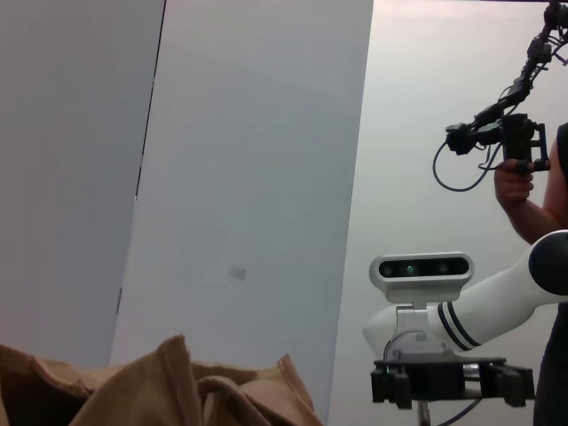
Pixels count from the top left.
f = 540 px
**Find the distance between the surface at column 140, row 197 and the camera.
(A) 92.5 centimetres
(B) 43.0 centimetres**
A

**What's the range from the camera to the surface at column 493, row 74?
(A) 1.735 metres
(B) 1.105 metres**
A

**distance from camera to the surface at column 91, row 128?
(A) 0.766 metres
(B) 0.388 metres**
A

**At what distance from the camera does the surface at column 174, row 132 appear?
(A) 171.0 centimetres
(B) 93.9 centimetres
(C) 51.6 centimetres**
B

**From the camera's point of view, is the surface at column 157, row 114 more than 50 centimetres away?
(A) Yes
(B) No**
A

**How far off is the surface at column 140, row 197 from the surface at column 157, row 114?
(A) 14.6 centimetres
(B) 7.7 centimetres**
A

